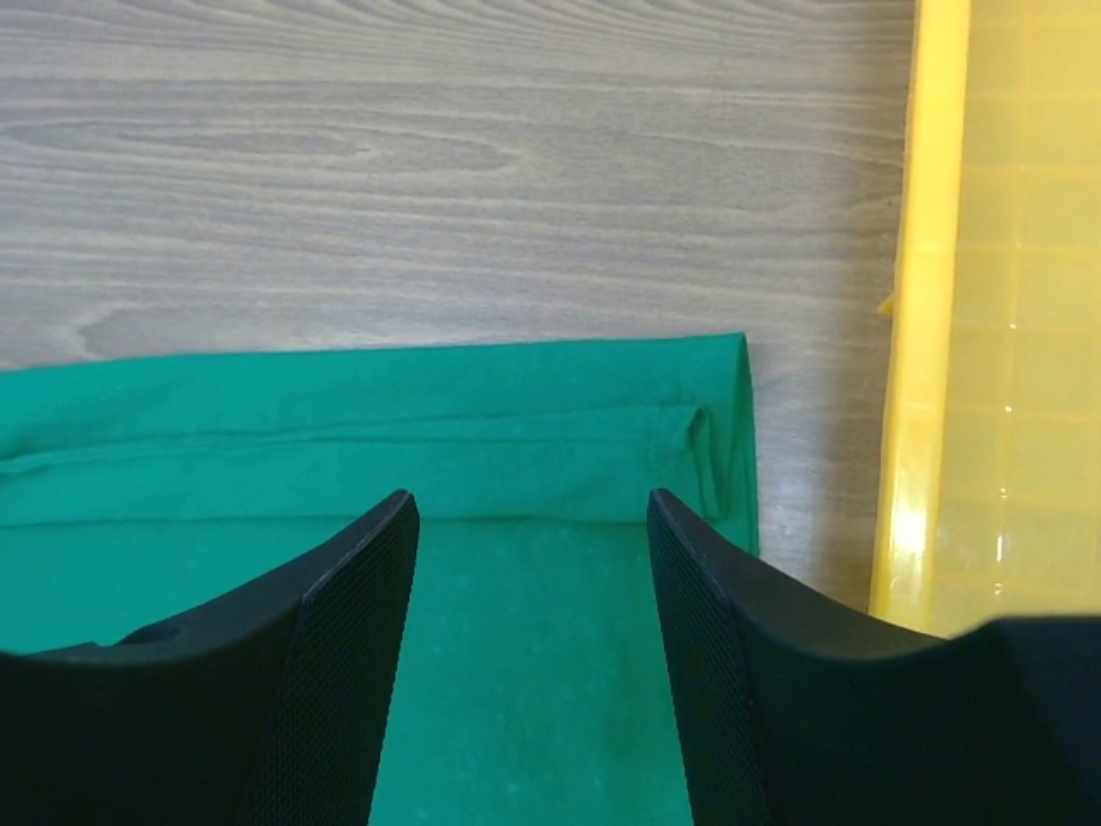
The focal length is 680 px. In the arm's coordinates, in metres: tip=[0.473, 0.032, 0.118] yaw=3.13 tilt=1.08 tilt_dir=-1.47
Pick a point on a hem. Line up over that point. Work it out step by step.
Hem: pixel (516, 432)
Where the gripper would land: (598, 523)
Gap right in the picture ~ -0.029 m
Gap up in the picture ~ 0.034 m
Picture right, in the arm's axes = (cos(yaw), sin(yaw)) = (cos(3.13), sin(3.13)) = (-1.000, 0.012)
Picture up, in the arm's axes = (-sin(yaw), cos(yaw)) = (-0.012, -1.000)
Move = gap right * picture right + gap up * picture up = -0.029 * (-1.000, 0.012) + 0.034 * (-0.012, -1.000) = (0.029, -0.034) m
Target = tip + move = (0.473, 0.032) + (0.029, -0.034) = (0.502, -0.002) m
Distance to move = sqrt(0.029**2 + (-0.034)**2) = 0.045 m
Lined up before the move (within 0.02 m)? 0.045 >= 0.02, so no
